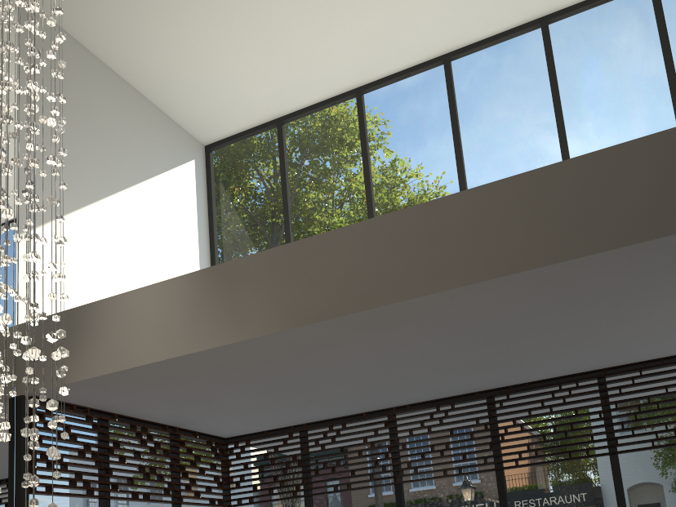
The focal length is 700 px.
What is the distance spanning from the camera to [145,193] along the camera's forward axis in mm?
6686

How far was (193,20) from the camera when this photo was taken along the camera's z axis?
636cm

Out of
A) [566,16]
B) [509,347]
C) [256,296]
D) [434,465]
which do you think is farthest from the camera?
[566,16]

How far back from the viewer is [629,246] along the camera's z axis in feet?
10.6

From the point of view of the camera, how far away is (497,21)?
6629 millimetres

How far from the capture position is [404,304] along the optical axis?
3.68 m

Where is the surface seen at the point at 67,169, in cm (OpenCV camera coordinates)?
(-209, -62, 584)

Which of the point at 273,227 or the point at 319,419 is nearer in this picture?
the point at 319,419

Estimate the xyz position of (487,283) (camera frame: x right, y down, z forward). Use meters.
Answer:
(0.74, 0.15, 3.52)

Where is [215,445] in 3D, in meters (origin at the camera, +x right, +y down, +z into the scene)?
(-1.15, 1.75, 6.37)

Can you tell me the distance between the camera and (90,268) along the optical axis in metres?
5.71

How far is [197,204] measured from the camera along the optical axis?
7.42 metres

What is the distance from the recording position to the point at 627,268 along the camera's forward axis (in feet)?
11.4

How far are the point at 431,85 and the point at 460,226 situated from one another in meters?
3.53

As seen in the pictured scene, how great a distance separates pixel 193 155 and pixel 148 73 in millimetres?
974

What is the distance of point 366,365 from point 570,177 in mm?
1821

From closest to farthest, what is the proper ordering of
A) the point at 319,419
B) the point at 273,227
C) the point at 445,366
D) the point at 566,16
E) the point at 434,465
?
1. the point at 445,366
2. the point at 434,465
3. the point at 319,419
4. the point at 566,16
5. the point at 273,227

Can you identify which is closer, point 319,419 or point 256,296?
point 256,296

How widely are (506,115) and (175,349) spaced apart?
12.2ft

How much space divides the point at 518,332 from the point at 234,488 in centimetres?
330

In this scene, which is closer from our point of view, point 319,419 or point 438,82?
point 319,419

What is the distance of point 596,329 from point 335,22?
3.56m

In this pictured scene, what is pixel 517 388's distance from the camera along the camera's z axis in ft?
18.0
